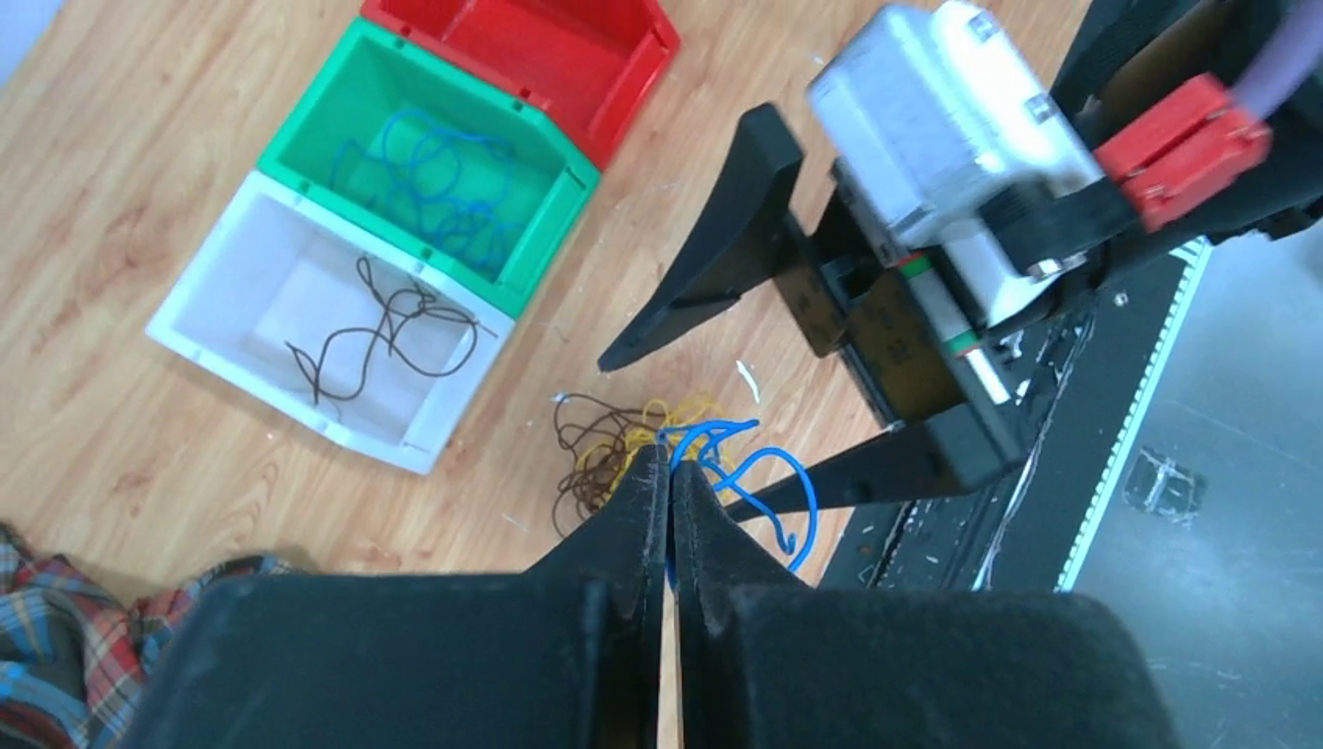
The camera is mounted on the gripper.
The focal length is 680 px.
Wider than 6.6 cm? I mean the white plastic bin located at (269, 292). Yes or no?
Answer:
Yes
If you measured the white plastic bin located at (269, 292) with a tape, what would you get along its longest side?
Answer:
18.5 cm
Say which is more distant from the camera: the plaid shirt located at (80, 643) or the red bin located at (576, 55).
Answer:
The red bin
